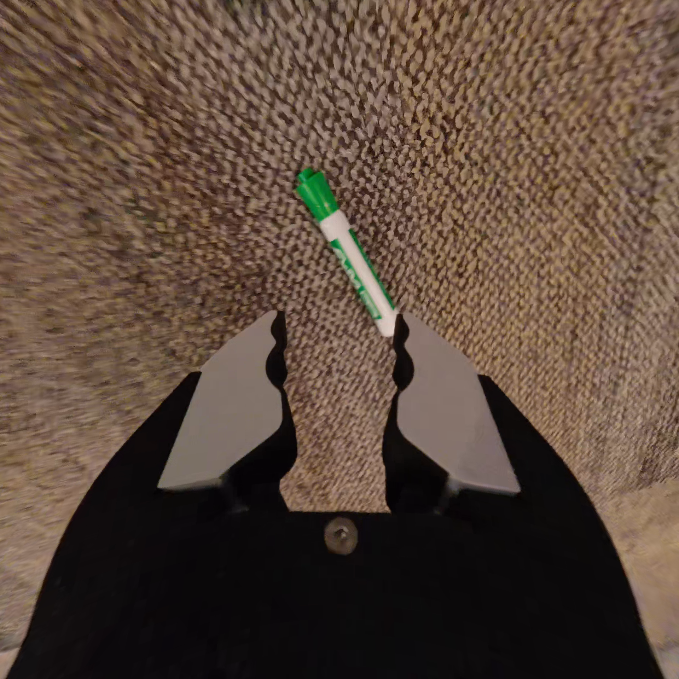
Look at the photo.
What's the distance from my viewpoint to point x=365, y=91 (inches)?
6.5 in.
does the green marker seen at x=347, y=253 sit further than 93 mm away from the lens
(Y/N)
Y.
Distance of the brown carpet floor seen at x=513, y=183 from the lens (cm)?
19.1 cm.
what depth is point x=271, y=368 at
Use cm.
9.4 cm.
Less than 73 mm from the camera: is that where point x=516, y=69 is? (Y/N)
N.
